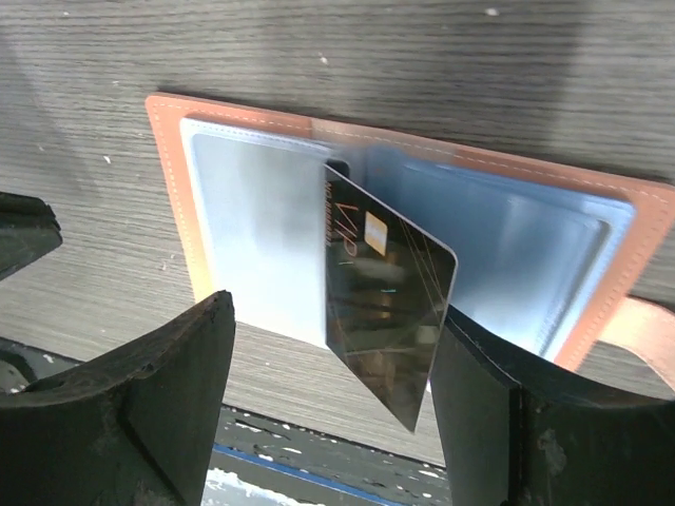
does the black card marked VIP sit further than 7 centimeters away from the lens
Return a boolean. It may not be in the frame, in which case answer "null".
True
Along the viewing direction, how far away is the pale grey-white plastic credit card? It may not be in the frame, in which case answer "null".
null
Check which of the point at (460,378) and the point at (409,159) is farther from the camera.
The point at (409,159)
